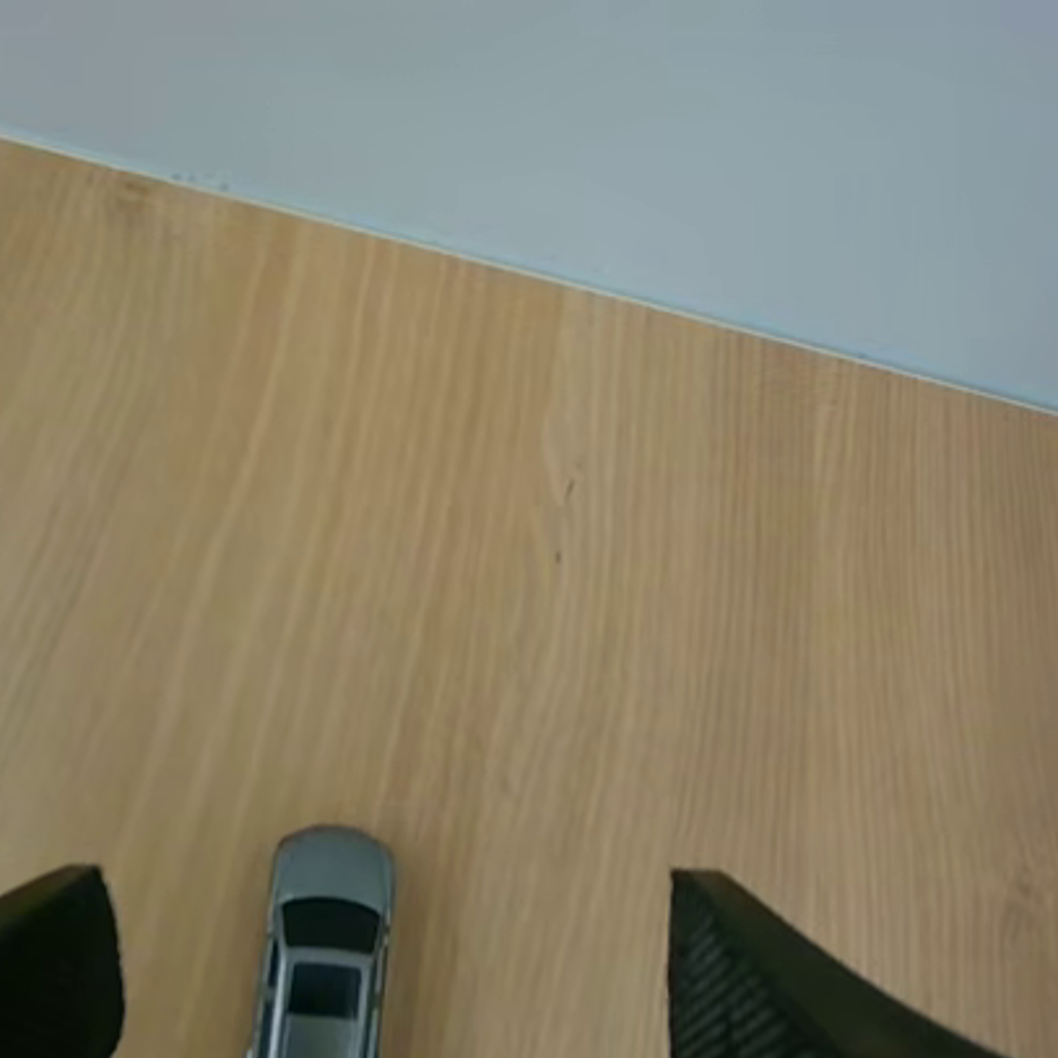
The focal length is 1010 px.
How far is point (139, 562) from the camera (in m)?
0.25
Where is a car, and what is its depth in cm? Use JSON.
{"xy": [313, 1054], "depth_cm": 19.4}
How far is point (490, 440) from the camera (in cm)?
28.6
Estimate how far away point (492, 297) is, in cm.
30.6
